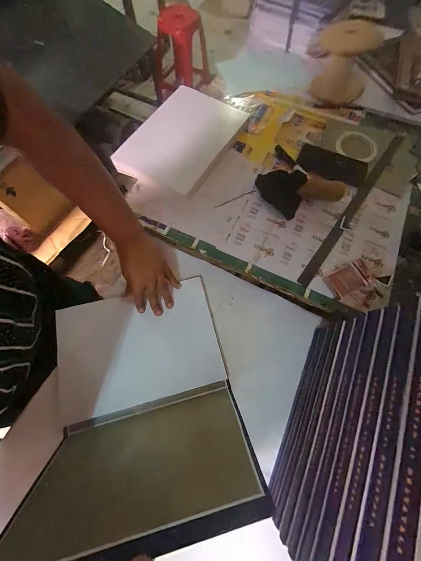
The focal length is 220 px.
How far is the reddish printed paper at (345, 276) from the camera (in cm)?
43.6
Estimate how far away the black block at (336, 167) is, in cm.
54.5
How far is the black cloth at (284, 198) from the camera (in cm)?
50.3
